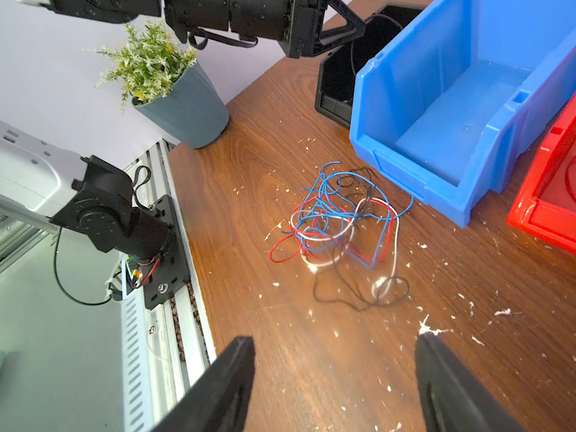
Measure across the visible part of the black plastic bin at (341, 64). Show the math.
Real span ~ 18.8 cm
Edges: (323, 114), (392, 3)
Apparent span = sqrt((392 - 323)**2 + (114 - 3)**2) = 131 px
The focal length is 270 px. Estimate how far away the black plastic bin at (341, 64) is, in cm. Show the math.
Distance from the camera = focal length * real span / apparent span = 270 * 18.8 / 131 = 38.7 cm
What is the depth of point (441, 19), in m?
0.310
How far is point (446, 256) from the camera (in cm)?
26.7
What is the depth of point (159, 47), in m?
0.429
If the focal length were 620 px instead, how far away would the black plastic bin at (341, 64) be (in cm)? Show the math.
Distance from the camera = focal length * real span / apparent span = 620 * 18.8 / 131 = 89.0 cm
